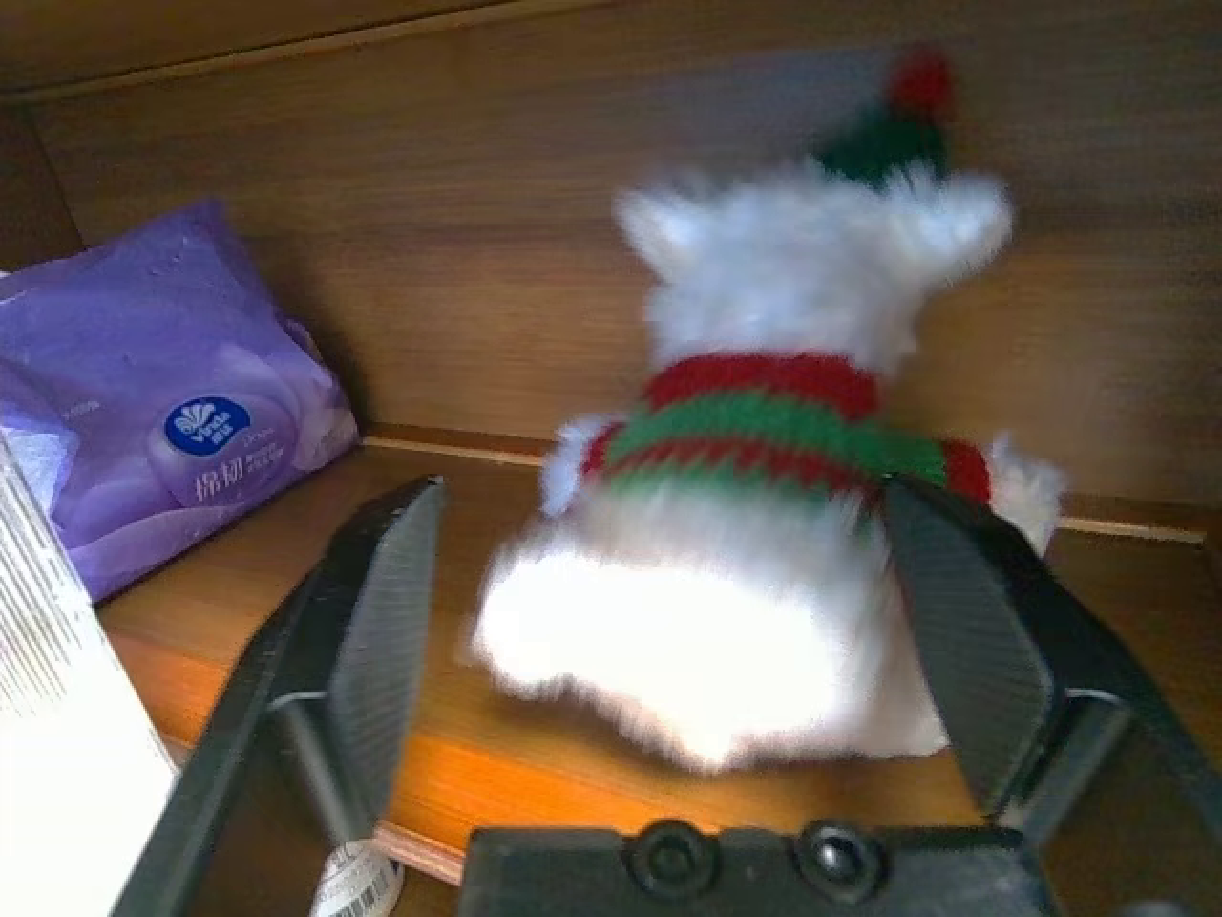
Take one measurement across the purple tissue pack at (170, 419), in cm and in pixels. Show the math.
Actual span: about 10.3 cm
Edge pixels: (71, 256), (232, 520)
Span in the image = sqrt((232 - 71)^2 + (520 - 256)^2) = 309 px
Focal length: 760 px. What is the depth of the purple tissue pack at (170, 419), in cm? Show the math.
Distance = focal length * actual span / span in the image = 760 * 10.3 / 309 = 25.3 cm
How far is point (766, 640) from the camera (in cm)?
11.1
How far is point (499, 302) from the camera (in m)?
0.276
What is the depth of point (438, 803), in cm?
13.6
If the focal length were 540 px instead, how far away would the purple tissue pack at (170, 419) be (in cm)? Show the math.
Distance = focal length * actual span / span in the image = 540 * 10.3 / 309 = 18.0 cm
